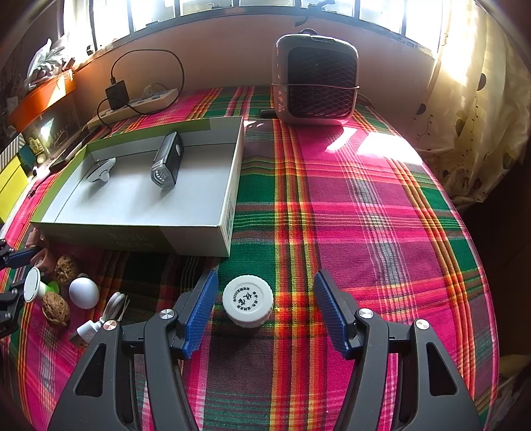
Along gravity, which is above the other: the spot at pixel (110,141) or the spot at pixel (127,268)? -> The spot at pixel (110,141) is higher.
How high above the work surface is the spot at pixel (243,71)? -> It's 39 mm up.
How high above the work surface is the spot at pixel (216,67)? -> Its height is 56 mm.
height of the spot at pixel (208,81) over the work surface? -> It's 19 mm up.
